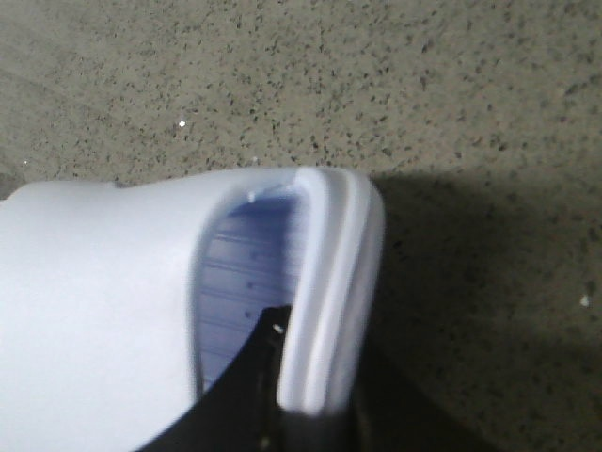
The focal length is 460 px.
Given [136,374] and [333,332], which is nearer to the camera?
[333,332]

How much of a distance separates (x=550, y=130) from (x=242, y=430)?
11.2 centimetres

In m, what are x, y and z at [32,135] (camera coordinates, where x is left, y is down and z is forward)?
(0.201, -0.060, 0.353)

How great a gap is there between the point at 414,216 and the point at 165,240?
0.253 feet

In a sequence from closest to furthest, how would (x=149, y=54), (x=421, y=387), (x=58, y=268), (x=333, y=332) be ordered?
(x=333, y=332) < (x=421, y=387) < (x=58, y=268) < (x=149, y=54)

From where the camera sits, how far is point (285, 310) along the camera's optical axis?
0.11 meters

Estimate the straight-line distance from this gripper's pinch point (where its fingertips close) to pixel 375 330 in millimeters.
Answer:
34

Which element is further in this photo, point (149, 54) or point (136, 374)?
point (149, 54)

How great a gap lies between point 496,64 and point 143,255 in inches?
4.82

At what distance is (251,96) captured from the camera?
0.684 ft

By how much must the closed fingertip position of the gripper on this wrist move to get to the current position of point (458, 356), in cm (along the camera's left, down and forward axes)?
(-4.1, 0.7, 1.1)

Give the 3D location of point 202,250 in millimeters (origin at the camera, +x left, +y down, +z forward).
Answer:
(28, 10, 135)

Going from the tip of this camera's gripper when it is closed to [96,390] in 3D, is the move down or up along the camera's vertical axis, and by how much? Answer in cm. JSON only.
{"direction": "down", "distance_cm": 2.4}

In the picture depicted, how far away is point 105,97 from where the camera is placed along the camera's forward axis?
29.5 centimetres

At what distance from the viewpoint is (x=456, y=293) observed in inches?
5.19

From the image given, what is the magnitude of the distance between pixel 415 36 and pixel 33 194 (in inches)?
6.50

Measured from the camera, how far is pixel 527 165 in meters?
0.13

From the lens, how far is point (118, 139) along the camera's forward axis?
0.27 meters

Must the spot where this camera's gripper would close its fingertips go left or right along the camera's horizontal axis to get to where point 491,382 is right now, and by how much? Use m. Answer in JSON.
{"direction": "right", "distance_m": 0.047}

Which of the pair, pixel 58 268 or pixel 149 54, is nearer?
pixel 58 268

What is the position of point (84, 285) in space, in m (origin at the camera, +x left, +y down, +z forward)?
(0.070, 0.023, 0.153)

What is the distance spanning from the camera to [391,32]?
169 mm

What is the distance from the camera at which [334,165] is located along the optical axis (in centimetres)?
17.0

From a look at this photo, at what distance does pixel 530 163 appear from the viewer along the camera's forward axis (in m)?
0.13

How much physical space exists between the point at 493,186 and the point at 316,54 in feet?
0.31

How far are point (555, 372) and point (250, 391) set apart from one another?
8.0cm

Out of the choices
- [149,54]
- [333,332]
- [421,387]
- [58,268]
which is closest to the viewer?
[333,332]
